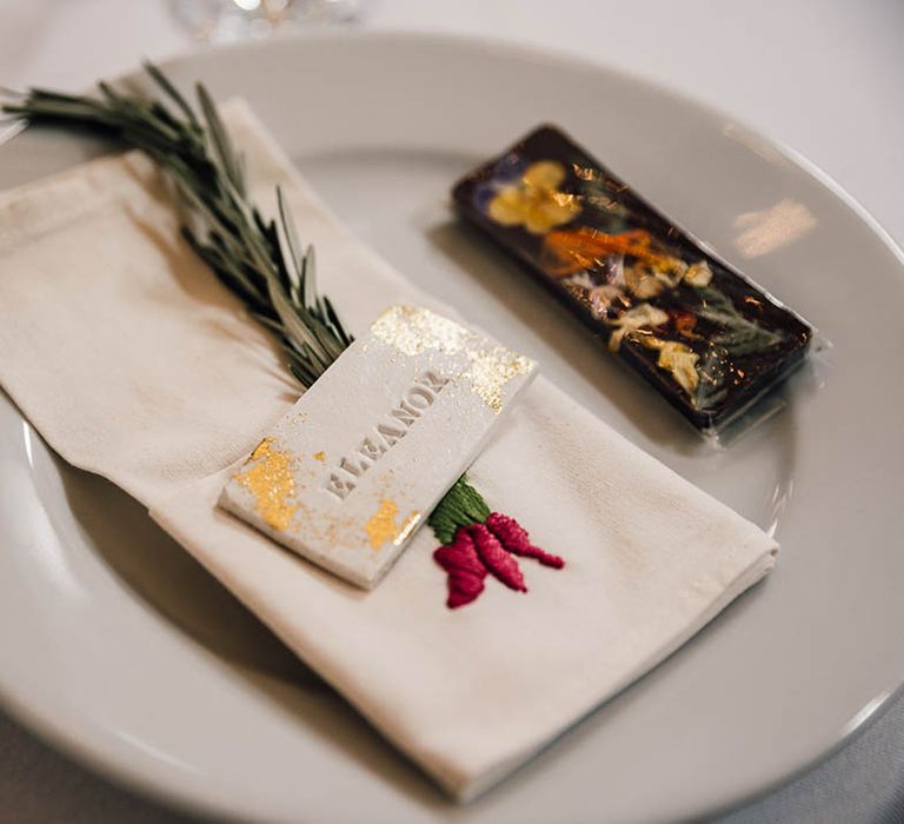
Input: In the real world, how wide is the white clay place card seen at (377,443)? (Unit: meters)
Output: 0.044
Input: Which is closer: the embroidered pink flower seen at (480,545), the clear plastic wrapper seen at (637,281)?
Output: embroidered pink flower
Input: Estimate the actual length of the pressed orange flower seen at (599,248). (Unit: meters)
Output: 0.043
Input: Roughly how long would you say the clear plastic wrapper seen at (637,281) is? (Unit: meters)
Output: 0.109
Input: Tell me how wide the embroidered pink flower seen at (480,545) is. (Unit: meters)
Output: 0.031
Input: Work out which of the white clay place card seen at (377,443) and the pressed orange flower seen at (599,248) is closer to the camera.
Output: white clay place card
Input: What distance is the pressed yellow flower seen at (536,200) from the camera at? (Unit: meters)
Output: 0.454
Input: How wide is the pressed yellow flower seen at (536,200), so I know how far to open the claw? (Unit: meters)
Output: 0.026
